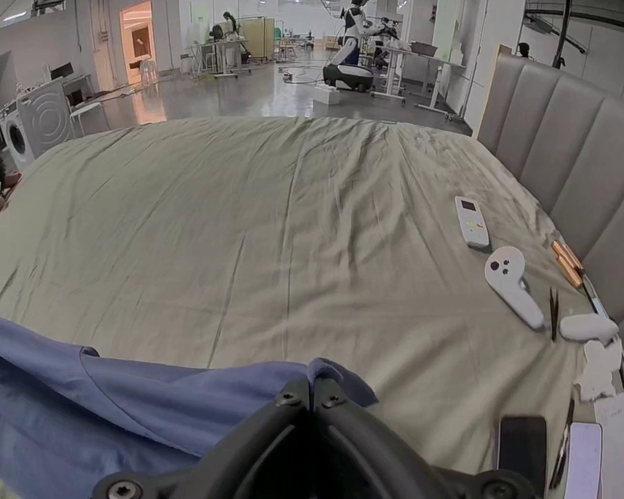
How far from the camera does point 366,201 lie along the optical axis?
0.484 meters

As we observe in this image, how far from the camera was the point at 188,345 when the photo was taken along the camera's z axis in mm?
272

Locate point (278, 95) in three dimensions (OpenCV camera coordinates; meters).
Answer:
(-0.441, -2.014, 3.182)

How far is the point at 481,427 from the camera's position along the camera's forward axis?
0.675 feet

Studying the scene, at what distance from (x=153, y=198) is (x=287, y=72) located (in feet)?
16.126

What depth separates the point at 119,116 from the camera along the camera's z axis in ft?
10.416

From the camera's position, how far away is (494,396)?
23.0cm

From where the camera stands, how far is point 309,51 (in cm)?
531.5

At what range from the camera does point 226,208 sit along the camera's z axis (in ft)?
1.493

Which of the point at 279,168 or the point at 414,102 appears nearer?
the point at 279,168

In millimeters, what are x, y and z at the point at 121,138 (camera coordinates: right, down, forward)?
(-688, -413, 780)

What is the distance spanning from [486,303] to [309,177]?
15.56 inches

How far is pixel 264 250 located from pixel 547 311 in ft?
1.491

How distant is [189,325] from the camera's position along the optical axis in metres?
0.291

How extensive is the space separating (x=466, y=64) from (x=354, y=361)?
12.411 feet

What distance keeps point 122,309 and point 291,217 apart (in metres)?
0.292

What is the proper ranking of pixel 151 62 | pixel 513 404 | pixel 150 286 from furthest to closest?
1. pixel 151 62
2. pixel 150 286
3. pixel 513 404

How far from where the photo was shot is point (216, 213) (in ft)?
1.460

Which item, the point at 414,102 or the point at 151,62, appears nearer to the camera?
the point at 414,102

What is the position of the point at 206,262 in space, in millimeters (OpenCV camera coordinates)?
(-148, 17, 363)

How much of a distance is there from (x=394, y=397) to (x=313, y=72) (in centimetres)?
534.4

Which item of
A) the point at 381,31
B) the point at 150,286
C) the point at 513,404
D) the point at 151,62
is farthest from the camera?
the point at 151,62

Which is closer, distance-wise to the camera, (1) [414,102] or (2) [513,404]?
(2) [513,404]
